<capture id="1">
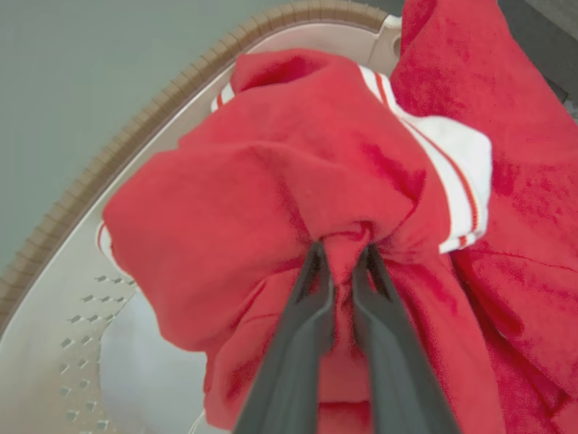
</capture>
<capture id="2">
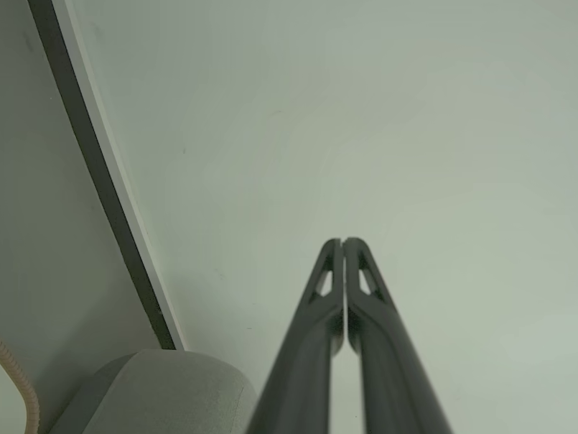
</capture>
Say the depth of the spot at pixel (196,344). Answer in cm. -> Around 98.7 centimeters
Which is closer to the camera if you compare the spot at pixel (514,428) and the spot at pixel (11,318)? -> The spot at pixel (11,318)
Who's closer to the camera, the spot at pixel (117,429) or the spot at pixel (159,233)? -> The spot at pixel (117,429)
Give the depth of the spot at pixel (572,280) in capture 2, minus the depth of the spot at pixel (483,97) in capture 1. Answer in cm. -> 55.9 centimeters
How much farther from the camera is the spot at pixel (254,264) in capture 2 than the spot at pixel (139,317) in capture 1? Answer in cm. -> 56.4 centimeters
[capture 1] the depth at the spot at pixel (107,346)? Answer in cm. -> Around 23.6 centimeters
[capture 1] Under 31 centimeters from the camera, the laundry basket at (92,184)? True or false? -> True
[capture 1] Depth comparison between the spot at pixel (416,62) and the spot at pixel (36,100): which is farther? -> The spot at pixel (36,100)
